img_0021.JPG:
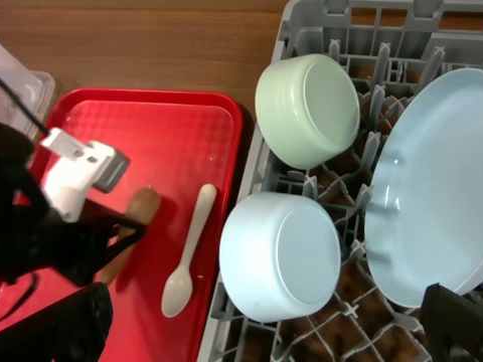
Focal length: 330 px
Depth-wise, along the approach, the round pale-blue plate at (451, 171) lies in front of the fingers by 7.1 in.
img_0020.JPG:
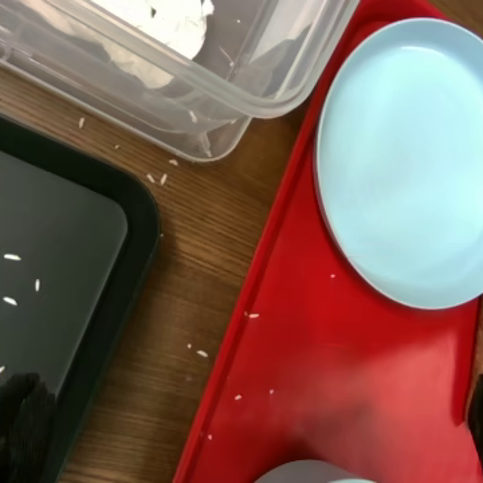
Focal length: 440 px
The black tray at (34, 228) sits 6.4 in from the gripper's fingertips.
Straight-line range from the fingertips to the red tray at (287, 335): 6.7 in.
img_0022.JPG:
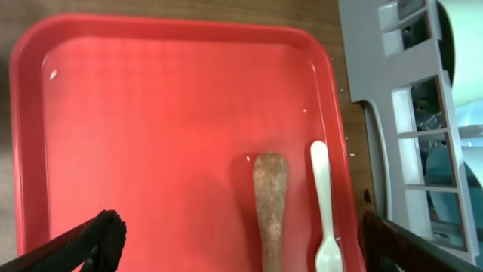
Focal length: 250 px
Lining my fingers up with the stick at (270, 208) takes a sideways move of 1.1 in right.
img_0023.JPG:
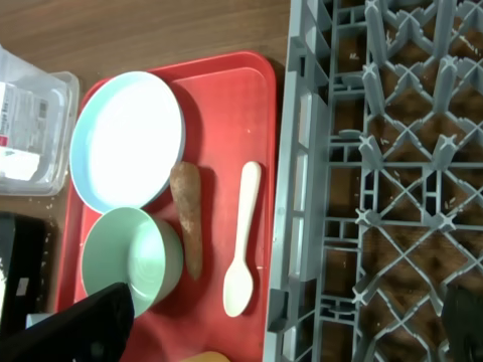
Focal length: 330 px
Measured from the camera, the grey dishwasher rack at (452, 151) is 9.0 in away.
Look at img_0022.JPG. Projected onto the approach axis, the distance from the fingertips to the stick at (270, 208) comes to 4.1 in.
